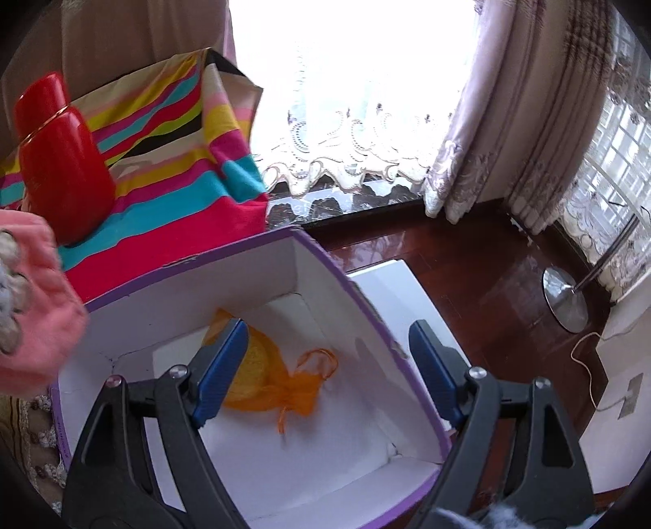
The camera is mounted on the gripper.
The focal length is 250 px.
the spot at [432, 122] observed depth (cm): 93.1
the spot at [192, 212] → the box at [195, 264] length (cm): 8.6
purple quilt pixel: Not found
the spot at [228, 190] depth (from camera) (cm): 28.3
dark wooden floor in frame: Yes
